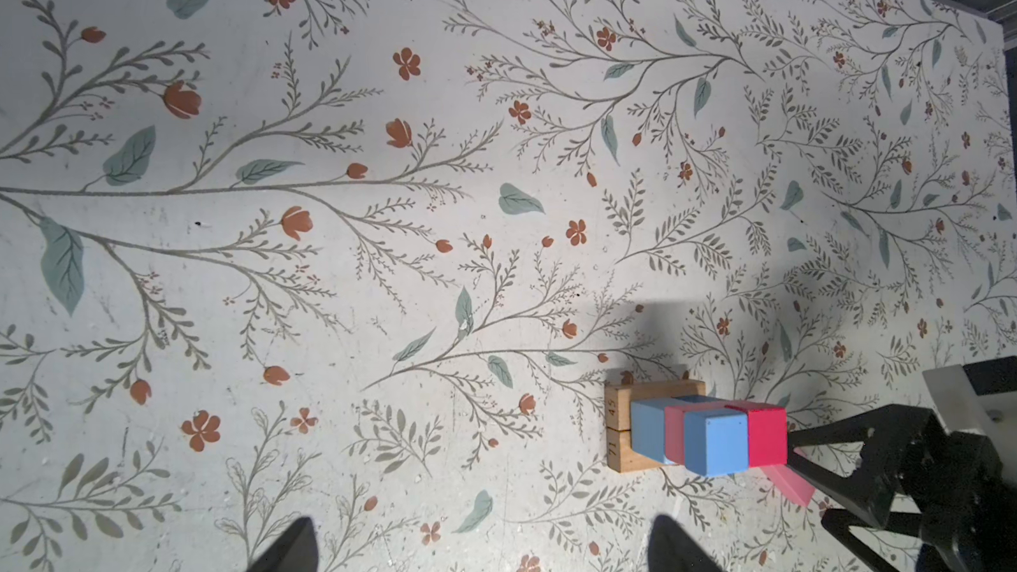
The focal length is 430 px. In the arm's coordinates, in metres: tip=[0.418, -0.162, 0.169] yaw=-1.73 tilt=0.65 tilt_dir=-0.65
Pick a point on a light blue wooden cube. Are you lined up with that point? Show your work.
Light blue wooden cube: pixel (717, 430)
Where the gripper would land if lowered vertically: (383, 423)
Offset right in the image: about 0.161 m
Offset up in the image: about -0.001 m
Image right, in the arm's axes = (cos(yaw), sin(yaw)) = (cos(-1.73), sin(-1.73)) = (-0.159, -0.987)
Image up, in the arm's axes = (-sin(yaw), cos(yaw)) = (0.987, -0.159)
Move = offset right * image right + offset up * image up = 0.161 * (-0.159, -0.987) + (-0.001) * (0.987, -0.159) = (-0.027, -0.159) m
Target = tip + move = (0.418, -0.162) + (-0.027, -0.159) = (0.391, -0.321) m
Length of the move = sqrt((-0.027)^2 + (-0.159)^2) = 0.161 m
Lined up (within 0.02 m)? 0.161 >= 0.02, so no
